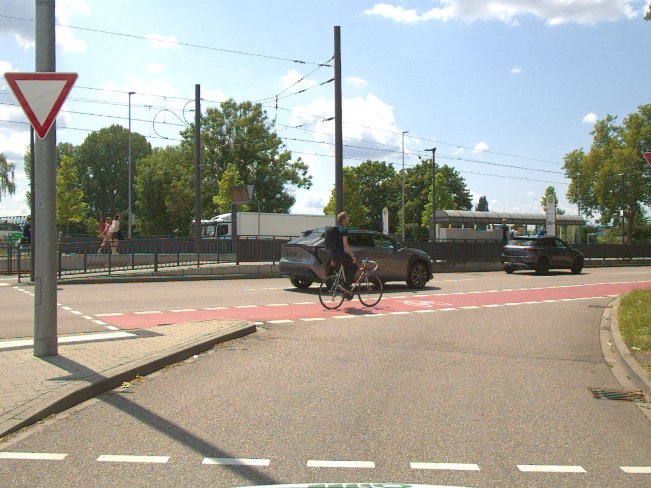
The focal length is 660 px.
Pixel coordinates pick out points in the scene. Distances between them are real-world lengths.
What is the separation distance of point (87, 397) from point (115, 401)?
0.82ft

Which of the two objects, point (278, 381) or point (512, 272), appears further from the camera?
point (512, 272)

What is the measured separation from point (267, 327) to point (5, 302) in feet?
20.5

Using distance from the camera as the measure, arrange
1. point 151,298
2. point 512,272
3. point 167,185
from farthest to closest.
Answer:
point 167,185 > point 512,272 > point 151,298

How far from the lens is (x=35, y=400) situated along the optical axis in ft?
19.0

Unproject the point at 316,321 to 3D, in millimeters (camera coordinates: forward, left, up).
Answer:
(11710, 163, -1306)

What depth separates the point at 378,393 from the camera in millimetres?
6665

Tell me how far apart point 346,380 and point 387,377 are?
503 millimetres

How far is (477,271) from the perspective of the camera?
91.7ft

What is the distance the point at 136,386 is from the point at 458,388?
3312 millimetres

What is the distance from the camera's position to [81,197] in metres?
48.3

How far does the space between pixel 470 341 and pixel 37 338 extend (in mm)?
6252

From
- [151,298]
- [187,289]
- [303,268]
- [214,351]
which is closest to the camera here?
[214,351]

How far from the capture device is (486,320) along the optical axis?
12152mm

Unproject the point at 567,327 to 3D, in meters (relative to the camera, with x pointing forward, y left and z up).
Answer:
(11.24, -4.13, -1.37)

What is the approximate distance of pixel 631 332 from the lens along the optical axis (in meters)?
9.79

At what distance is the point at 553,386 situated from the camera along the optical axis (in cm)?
697

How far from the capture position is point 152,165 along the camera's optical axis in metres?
76.9

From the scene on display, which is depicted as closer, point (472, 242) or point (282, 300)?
point (282, 300)

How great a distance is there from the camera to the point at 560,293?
1843 cm

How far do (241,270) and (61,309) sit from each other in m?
9.31

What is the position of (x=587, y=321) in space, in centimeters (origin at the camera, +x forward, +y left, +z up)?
(1207, -480, -136)
